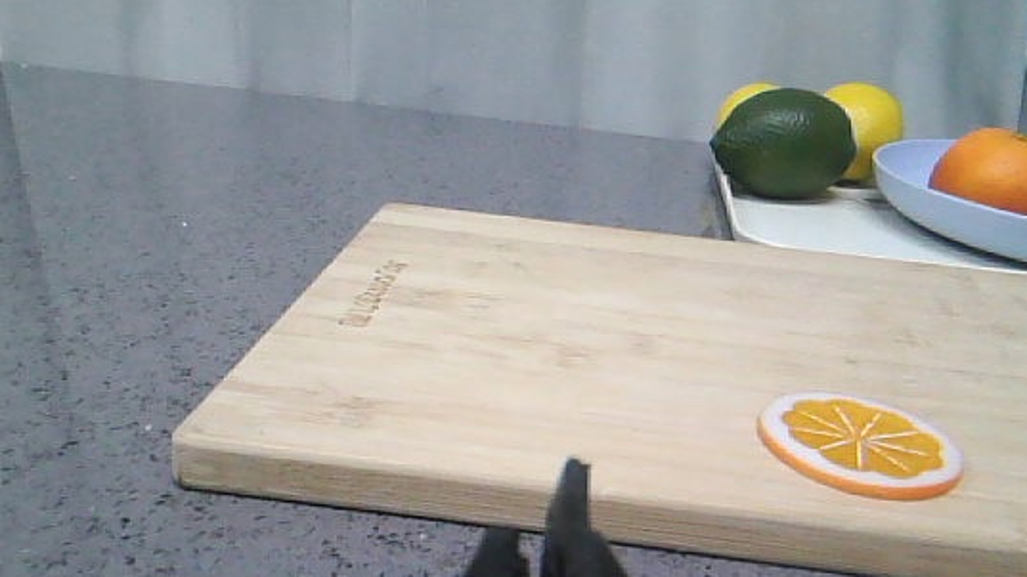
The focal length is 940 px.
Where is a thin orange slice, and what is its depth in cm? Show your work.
Location: (850, 444)
Endpoints: (757, 425), (962, 466)
Apparent size = sqrt((962 - 757)^2 + (466 - 425)^2) = 209 px
Real size: about 5.8 cm
Distance = focal length * real size / apparent size = 940 * 5.8 / 209 = 26.1 cm
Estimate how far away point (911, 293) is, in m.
0.416
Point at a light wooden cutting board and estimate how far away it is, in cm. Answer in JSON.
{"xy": [467, 350], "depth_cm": 32.2}
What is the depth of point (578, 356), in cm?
32.5
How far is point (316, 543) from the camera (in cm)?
24.5
